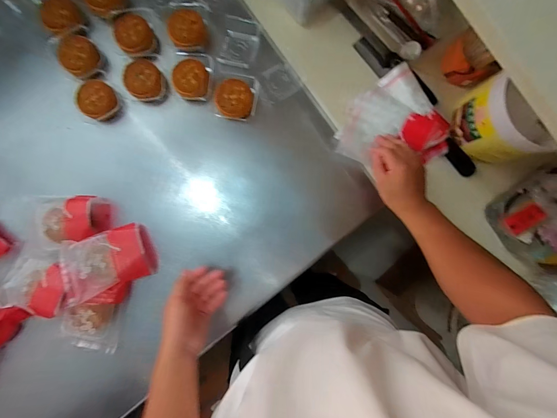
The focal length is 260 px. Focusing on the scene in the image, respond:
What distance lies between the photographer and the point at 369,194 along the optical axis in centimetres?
50.1

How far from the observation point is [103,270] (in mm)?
441

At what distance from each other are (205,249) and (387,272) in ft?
3.486

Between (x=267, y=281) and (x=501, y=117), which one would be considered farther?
(x=267, y=281)

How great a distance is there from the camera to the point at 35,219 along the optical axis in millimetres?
455

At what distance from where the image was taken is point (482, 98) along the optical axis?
40.5 centimetres

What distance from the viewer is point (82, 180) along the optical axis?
1.633ft

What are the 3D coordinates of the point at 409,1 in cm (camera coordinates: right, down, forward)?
(22.8, -36.0, 45.1)

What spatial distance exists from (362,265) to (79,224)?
119.8cm

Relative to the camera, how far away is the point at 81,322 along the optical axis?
44.5 cm

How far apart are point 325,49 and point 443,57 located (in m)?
0.212

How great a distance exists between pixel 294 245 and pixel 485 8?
0.400m

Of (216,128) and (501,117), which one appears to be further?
(216,128)

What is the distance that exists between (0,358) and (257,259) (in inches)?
19.23

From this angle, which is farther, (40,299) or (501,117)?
(40,299)

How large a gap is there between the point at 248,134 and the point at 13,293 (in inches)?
19.11

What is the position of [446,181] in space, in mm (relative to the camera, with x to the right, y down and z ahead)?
(324, -53, 502)

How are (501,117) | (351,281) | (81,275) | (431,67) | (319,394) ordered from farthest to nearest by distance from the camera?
1. (351,281)
2. (431,67)
3. (81,275)
4. (501,117)
5. (319,394)

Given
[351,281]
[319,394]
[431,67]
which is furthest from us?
[351,281]

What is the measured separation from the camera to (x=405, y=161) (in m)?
0.407

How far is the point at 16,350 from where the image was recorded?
47.7 cm

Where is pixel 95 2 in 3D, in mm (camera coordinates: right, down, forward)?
(-332, -373, 470)

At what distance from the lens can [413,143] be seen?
45.8cm
